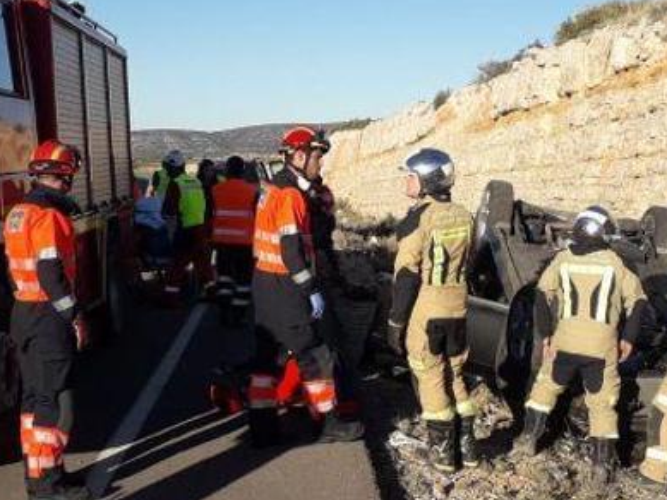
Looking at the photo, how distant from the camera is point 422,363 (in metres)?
6.19

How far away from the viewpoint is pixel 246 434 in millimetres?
6872

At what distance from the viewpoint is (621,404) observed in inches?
264

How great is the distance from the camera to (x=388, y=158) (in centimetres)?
3368

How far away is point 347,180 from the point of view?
43.2 m

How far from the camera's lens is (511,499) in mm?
5837

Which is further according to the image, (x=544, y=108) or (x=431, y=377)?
(x=544, y=108)

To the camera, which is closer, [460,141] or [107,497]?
[107,497]

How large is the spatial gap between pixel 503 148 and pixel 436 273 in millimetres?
13863

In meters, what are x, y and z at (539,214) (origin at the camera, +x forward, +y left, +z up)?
(8.18, -1.73, 0.30)

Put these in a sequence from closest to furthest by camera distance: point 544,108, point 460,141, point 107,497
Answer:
point 107,497, point 544,108, point 460,141

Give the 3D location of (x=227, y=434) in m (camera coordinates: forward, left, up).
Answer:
(6.88, 0.75, -1.30)

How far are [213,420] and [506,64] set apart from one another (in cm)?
2413

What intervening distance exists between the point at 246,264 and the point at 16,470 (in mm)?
4621

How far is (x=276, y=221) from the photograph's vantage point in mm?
6210

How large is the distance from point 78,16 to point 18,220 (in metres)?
4.75

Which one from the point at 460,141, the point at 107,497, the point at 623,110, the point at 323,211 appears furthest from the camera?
the point at 460,141

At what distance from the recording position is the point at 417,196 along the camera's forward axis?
6.26 meters

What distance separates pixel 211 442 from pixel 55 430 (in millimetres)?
1516

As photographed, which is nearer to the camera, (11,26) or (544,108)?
(11,26)

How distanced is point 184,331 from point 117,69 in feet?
10.7

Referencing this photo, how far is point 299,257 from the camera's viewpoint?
615 centimetres

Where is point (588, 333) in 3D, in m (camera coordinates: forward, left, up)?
(6.00, -1.58, -0.51)
